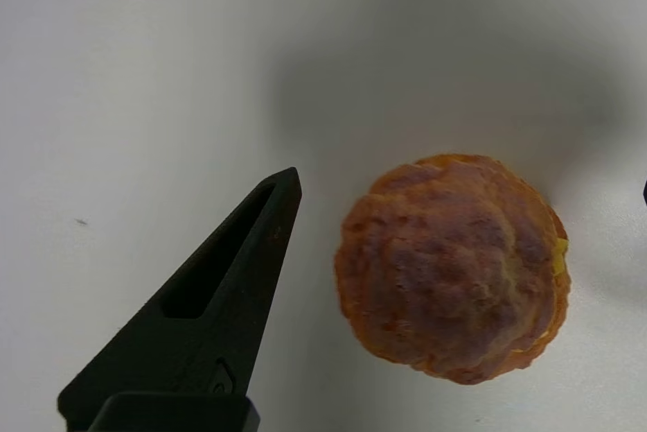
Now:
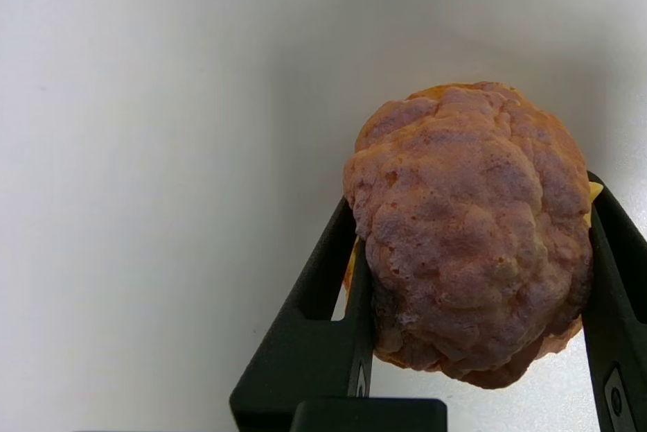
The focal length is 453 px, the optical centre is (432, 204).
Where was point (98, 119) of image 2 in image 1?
[189, 188]
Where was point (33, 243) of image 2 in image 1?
[130, 287]
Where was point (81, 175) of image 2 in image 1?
[172, 232]
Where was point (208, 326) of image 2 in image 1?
[266, 358]
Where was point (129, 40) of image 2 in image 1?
[218, 127]
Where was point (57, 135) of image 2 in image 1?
[156, 201]
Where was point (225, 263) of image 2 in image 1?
[283, 304]
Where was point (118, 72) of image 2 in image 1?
[207, 151]
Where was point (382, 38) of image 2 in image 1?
[413, 122]
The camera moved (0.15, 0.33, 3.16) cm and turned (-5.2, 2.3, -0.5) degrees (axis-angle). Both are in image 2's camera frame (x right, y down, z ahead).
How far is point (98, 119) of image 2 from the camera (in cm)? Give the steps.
In image 1: (189, 188)
Lens distortion: small
Without the rotation = (189, 188) rotated by (5.2, -2.3, 0.5) degrees = (163, 143)
Parallax in x = 163 - 98 = 65 px
Pixels from centre = 163 - 432 = -269 px
Depth = (focal length × move right - pixels from centre × move ahead) / parallax = (453 × 0.15 - (-269) × 3.16) / 65 = (67.95 - (-850.04)) / 65 = 917.99 / 65 = 14.1 cm
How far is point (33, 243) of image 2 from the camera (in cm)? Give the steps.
In image 1: (130, 287)
Lens distortion: small
Without the rotation = (130, 287) rotated by (5.2, -2.3, 0.5) degrees = (106, 244)
Parallax in x = 106 - 33 = 73 px
Pixels from centre = 106 - 432 = -326 px
Depth = (focal length × move right - pixels from centre × move ahead) / parallax = (453 × 0.15 - (-326) × 3.16) / 73 = (67.95 - (-1030.16)) / 73 = 1098.11 / 73 = 15.0 cm
